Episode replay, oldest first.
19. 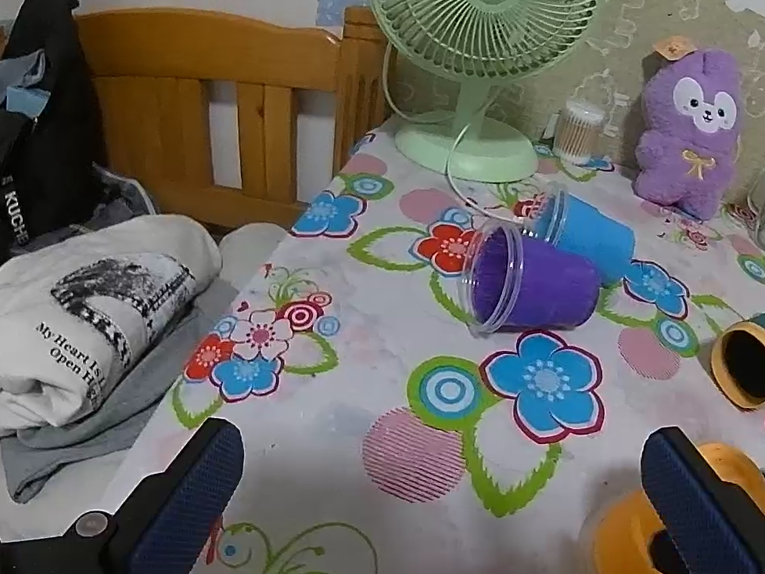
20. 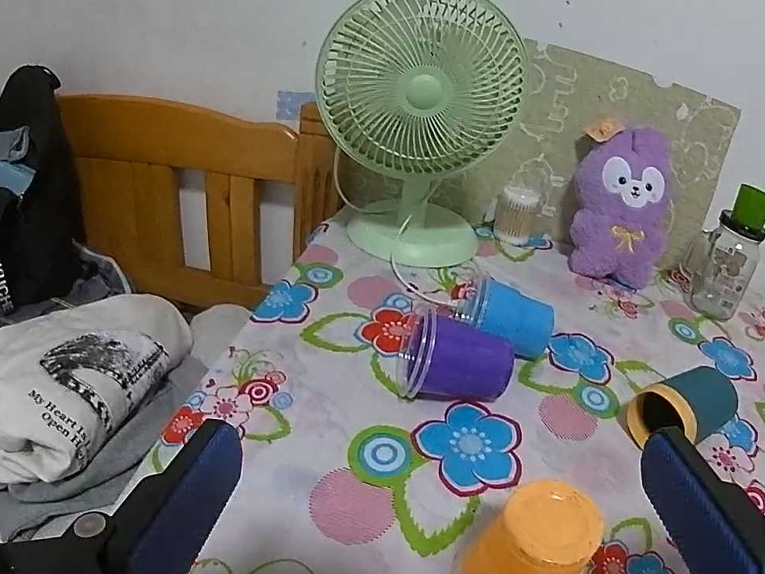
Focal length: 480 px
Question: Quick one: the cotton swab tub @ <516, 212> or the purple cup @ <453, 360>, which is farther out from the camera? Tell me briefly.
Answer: The cotton swab tub is further.

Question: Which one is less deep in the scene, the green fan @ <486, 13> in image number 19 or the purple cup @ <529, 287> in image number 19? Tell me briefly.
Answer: Looks like the purple cup.

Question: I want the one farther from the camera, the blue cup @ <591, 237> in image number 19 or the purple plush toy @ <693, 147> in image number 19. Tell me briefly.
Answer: The purple plush toy, it's more distant.

